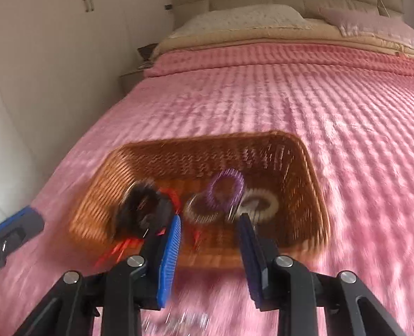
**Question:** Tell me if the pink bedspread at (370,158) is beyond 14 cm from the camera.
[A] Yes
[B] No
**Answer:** A

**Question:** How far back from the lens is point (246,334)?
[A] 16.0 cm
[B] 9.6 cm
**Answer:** A

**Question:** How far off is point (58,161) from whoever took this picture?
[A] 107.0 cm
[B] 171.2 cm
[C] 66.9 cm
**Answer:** A

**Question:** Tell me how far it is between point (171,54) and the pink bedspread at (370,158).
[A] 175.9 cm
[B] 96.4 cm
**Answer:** B

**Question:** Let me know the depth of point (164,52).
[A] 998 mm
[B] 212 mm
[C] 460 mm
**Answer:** A

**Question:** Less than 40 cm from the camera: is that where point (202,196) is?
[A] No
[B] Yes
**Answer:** B

